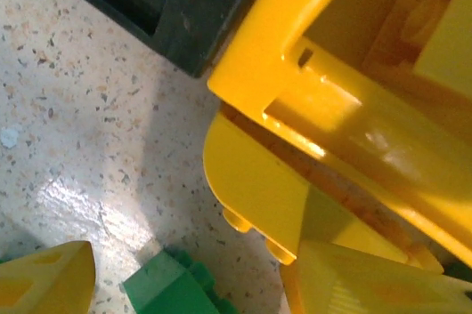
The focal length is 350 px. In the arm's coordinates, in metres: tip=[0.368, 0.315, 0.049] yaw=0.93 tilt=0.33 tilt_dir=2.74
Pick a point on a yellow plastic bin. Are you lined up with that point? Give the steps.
Yellow plastic bin: at (367, 103)
Going straight down, the gripper lands at: (201, 210)
Offset right in the image ≈ 0.038 m
Offset up in the image ≈ 0.042 m
Image right, in the arm's axes = (cos(yaw), sin(yaw)) = (cos(0.93), sin(0.93)) = (0.598, 0.802)
Image up, in the arm's axes = (-sin(yaw), cos(yaw)) = (-0.802, 0.598)
Move = offset right × image right + offset up × image up = 0.038 × (0.598, 0.802) + 0.042 × (-0.802, 0.598) = (-0.011, 0.056) m
New position = tip + move = (0.368, 0.315) + (-0.011, 0.056) = (0.357, 0.371) m
Length of the move = √((-0.011)² + 0.056²) = 0.057 m
Lined up (within 0.02 m)? 0.057 ≥ 0.02, so no
